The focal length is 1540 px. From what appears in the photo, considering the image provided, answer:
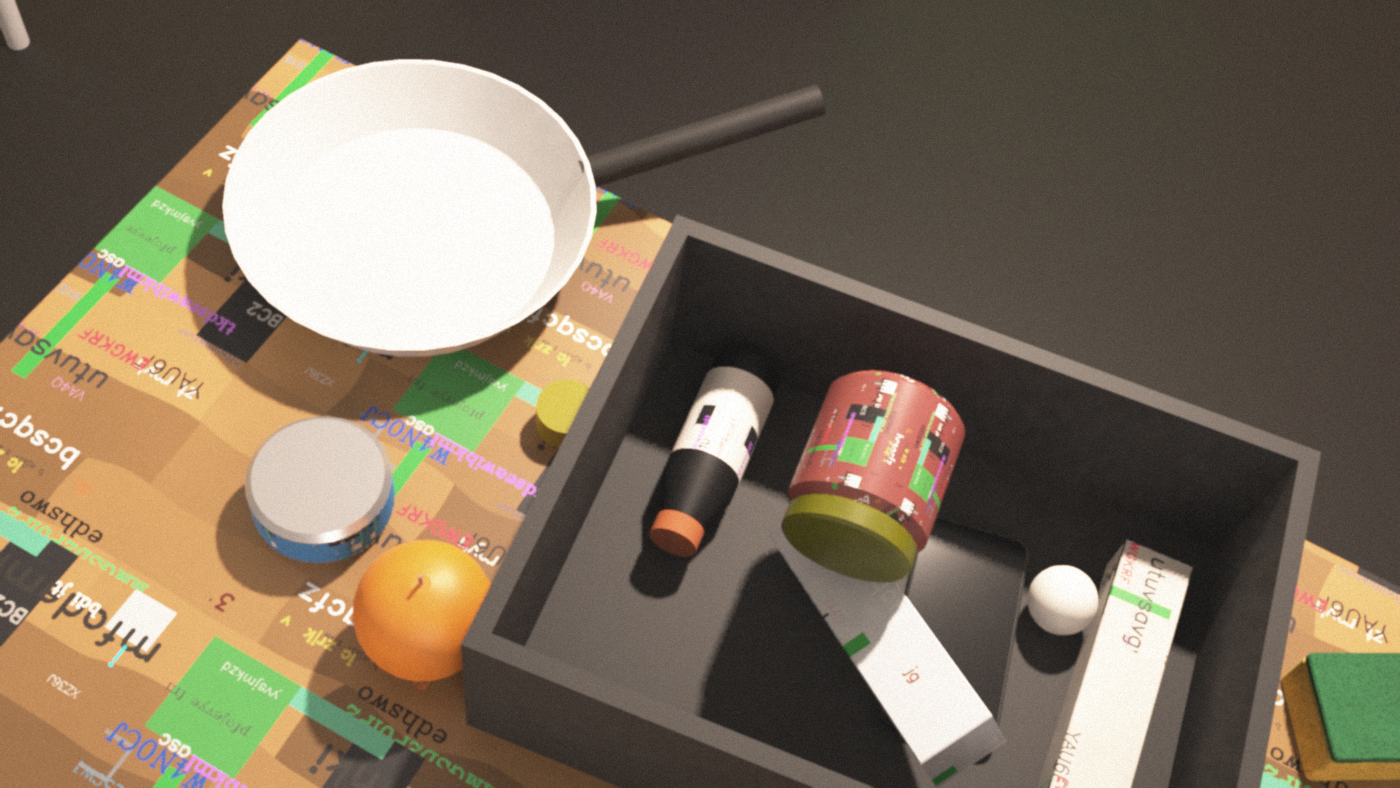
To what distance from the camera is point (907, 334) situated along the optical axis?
0.921m

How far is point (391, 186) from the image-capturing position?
1061 millimetres

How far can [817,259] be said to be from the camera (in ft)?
6.611

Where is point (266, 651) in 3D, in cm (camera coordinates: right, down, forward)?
(-24.9, 14.8, 88.4)

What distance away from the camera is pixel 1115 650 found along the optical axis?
0.895 meters

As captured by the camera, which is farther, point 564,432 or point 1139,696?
point 564,432

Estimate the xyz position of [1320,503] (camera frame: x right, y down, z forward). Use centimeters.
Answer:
(76.6, 13.5, 190.1)

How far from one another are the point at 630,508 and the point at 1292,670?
41.2 cm

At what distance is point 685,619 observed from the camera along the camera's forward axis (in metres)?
0.918

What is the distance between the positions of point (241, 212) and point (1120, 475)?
586mm

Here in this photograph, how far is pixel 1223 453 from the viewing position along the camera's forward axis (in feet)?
2.960

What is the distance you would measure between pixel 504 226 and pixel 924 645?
1.373ft

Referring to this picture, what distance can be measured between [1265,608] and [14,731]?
27.11 inches

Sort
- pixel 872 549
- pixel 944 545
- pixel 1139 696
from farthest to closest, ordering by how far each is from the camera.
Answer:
pixel 944 545 → pixel 1139 696 → pixel 872 549

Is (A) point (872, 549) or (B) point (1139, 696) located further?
(B) point (1139, 696)

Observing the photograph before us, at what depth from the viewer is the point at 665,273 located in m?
0.904

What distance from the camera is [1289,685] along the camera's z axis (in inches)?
36.60
